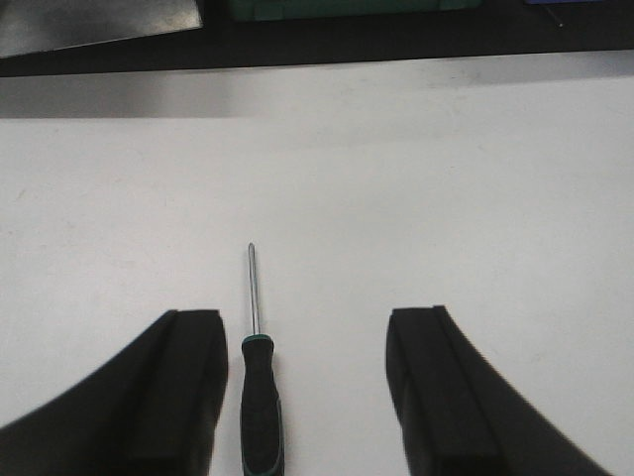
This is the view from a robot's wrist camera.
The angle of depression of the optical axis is 54 deg.
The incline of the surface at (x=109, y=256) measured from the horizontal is 0 deg.
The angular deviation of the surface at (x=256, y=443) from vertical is 87 deg.
